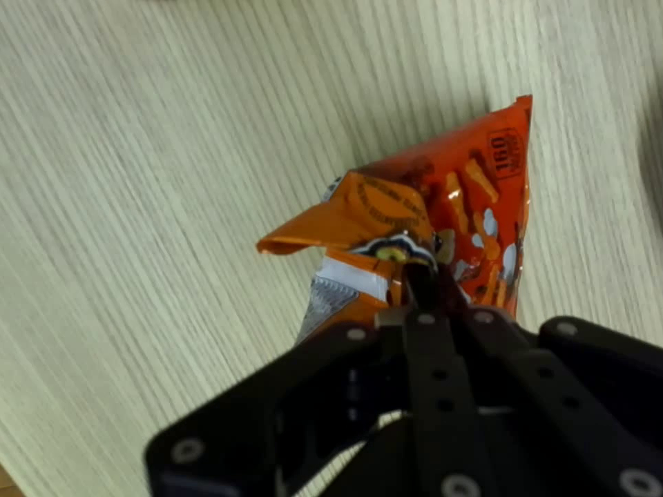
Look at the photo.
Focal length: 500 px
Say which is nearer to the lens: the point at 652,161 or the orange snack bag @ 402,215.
orange snack bag @ 402,215
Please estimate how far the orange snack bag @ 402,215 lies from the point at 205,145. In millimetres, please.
106
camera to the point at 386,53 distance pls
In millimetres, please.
206
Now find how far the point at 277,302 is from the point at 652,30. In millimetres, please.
198
